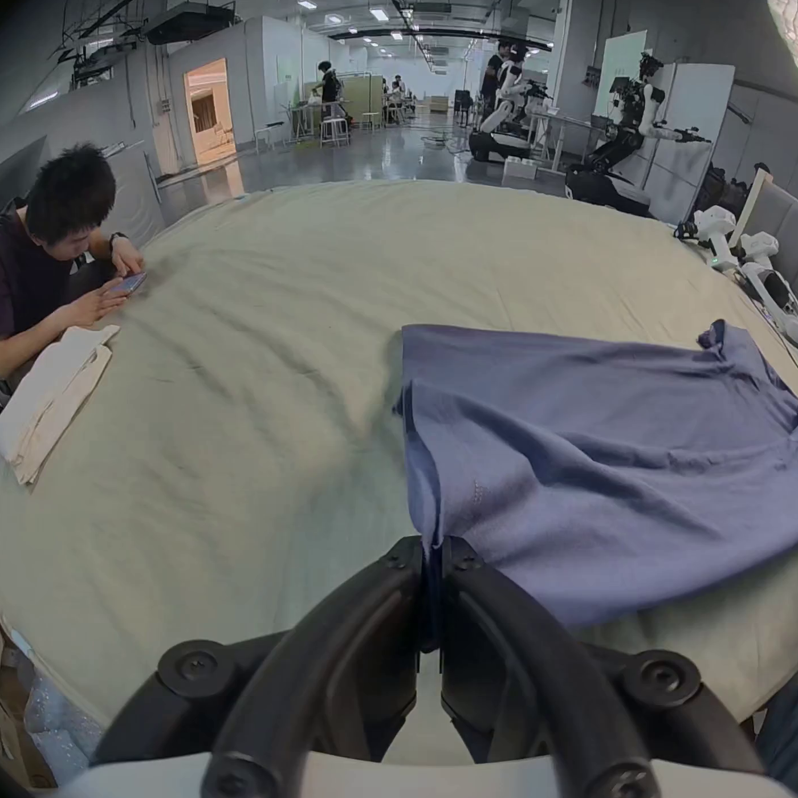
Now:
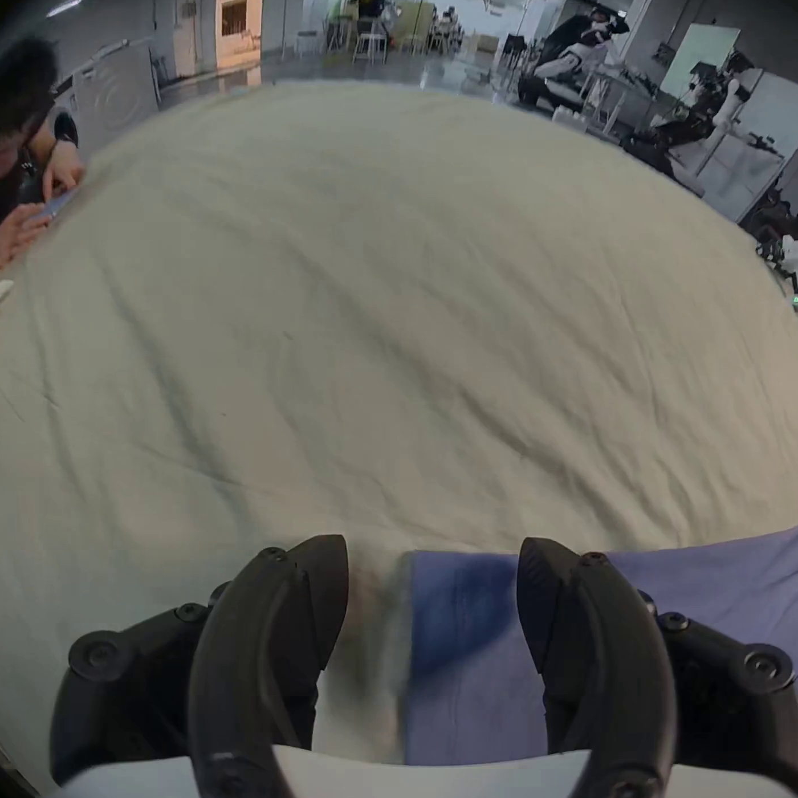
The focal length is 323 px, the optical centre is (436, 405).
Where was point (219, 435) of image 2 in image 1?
[313, 357]
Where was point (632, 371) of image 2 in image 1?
[501, 317]
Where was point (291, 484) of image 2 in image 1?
[345, 366]
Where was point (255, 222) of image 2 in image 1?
[308, 286]
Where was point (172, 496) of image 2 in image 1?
[292, 379]
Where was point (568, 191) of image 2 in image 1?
[477, 240]
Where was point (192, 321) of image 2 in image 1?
[290, 325]
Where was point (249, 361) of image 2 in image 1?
[322, 334]
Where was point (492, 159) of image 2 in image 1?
[429, 233]
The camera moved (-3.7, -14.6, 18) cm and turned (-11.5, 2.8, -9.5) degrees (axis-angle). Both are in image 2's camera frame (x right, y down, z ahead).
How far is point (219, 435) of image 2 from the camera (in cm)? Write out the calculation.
Same point in image 1: (313, 357)
Lens distortion: too large to triangulate
Estimated depth: about 11.6 cm
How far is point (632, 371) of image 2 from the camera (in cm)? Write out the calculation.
Same point in image 1: (501, 317)
Lens distortion: too large to triangulate
Estimated depth: about 17.5 cm
